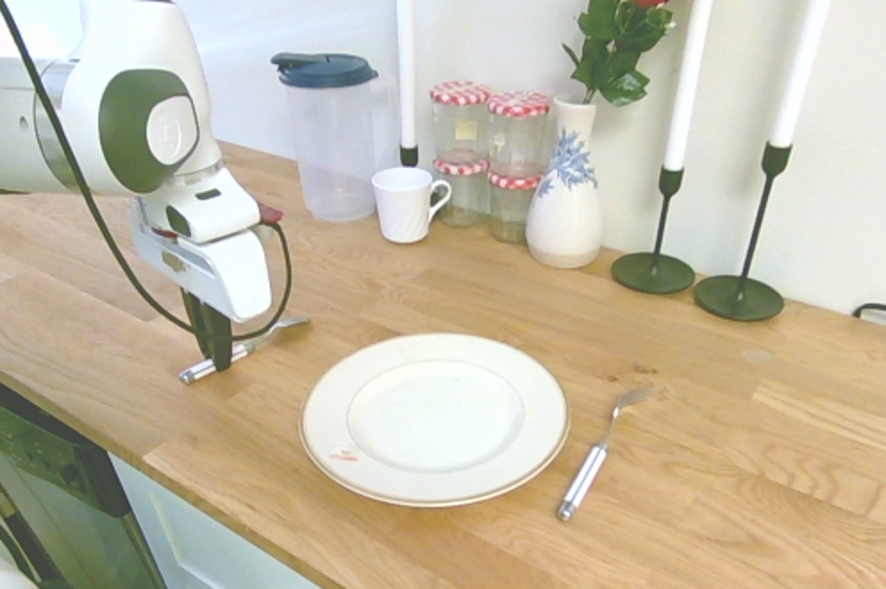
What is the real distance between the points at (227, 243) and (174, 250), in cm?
9.3
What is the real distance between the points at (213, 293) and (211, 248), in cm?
5.7
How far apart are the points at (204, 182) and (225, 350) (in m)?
0.189
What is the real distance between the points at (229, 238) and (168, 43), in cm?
15.3
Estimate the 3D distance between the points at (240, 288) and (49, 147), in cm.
17.7
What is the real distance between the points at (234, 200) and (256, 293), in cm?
8.1
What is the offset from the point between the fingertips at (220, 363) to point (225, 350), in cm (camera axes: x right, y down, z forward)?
1.2, -1.2, -1.9
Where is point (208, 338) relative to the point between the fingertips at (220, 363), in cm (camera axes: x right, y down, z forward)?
0.0, -2.4, -3.6
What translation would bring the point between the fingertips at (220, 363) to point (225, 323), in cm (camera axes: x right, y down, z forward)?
1.9, -3.8, -4.0
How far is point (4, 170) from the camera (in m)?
0.505
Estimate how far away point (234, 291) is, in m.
0.616
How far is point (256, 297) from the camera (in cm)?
63.3
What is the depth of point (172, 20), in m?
0.544
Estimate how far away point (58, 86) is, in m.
0.478
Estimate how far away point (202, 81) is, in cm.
58.7
